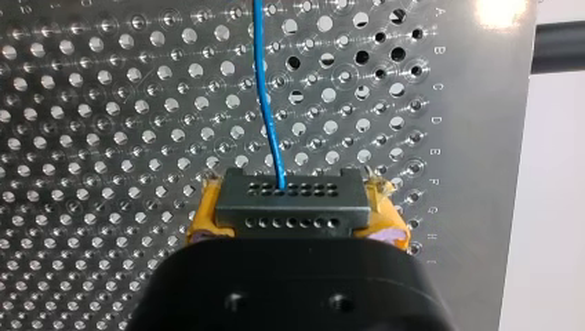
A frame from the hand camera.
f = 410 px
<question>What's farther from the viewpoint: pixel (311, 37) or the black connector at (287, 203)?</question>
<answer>I'd go with pixel (311, 37).</answer>
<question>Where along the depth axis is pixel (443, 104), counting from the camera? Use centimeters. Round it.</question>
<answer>24 cm.</answer>
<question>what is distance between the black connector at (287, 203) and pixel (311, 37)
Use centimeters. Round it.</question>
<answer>Around 14 cm, point to point.</answer>
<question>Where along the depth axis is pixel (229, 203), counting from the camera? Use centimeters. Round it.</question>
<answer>It's roughly 13 cm from the lens.</answer>
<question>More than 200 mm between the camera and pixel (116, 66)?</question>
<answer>Yes.</answer>
